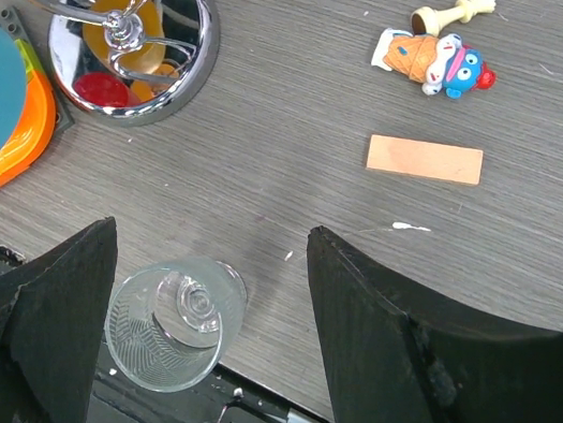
1. Whats the length of the wooden block at [399, 156]
Use m. Number only.
0.075
2. Does the wooden block at [399, 156] measure less than 0.04 m from side to side?
yes
